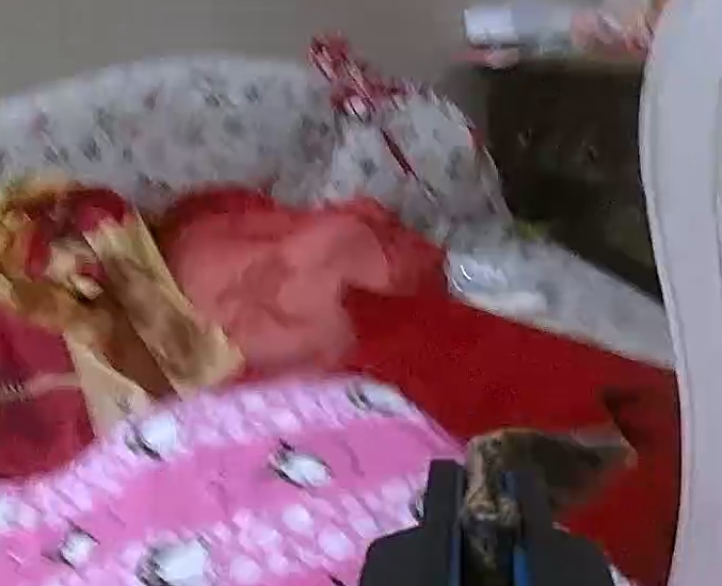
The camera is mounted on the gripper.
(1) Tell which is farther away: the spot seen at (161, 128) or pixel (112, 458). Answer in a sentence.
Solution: The spot seen at (161, 128) is the farther one.
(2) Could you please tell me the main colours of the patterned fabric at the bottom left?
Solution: Pink and white
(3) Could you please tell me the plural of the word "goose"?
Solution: Geese
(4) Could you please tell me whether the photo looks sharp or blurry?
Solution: Blurry
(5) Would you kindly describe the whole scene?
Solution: Several soft fabrics are piled on what looks like a sofa or bed with a pale, dark-flecked pattern. A patterned cover lies in front, with red cloth and a tan and brown item behind it. The dark jaws of a gripper reach in from the bottom edge, and a pale curved surface runs down the right side.
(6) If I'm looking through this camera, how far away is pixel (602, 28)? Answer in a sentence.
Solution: I'd estimate 0.960 m.
